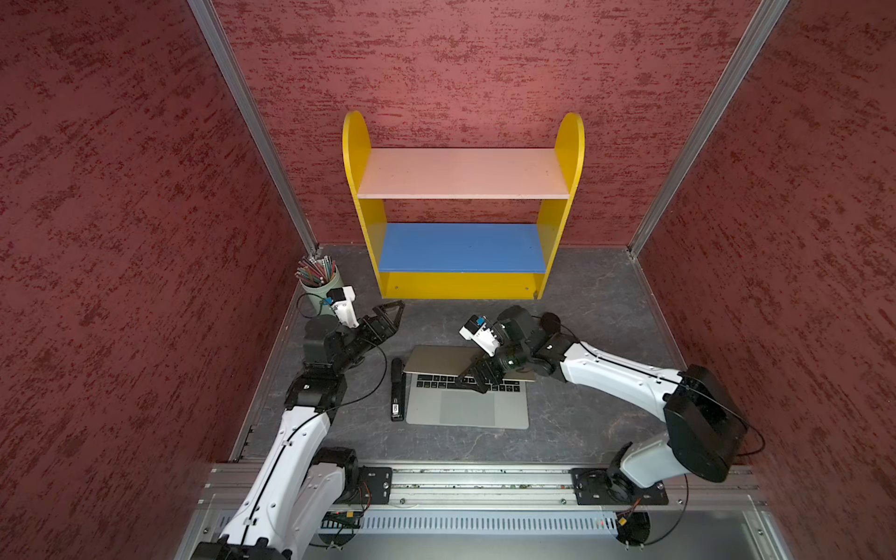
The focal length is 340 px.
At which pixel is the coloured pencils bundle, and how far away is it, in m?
(317, 271), 0.985 m
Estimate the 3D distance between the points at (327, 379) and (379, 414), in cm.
30.9
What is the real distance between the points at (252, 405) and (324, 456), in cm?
39.2
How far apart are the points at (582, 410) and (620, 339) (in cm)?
26.2
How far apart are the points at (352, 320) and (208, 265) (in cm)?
37.2
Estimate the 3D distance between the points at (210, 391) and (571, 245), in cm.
116.6
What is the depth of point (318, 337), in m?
0.561
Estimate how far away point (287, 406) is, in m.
0.536
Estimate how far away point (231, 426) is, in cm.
84.4
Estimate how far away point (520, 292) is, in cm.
108.7
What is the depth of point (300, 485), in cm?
48.2
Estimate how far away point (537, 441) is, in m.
0.821
